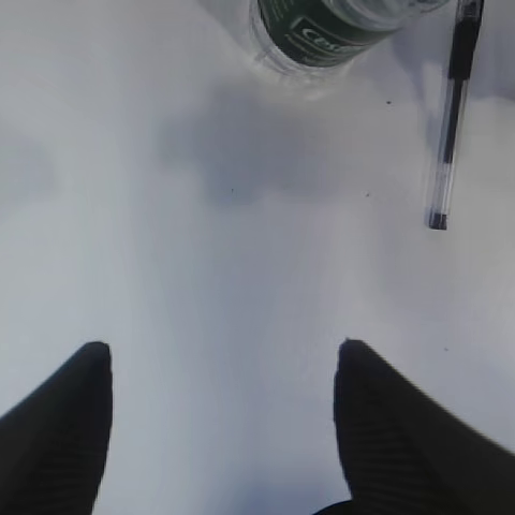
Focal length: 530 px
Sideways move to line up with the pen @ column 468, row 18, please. Right: 13.5 cm.
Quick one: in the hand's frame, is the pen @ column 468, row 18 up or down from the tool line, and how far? Up: 8.1 cm.
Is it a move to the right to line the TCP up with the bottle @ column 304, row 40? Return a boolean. True
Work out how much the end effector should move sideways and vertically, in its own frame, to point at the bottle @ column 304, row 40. Right: 3.5 cm and up: 7.1 cm.
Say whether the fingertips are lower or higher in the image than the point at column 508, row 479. Higher.
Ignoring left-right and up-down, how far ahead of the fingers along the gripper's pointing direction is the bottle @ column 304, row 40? Approx. 13.9 cm.
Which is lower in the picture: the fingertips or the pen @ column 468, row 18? The fingertips.
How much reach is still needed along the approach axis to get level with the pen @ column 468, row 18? Approx. 21.6 cm.
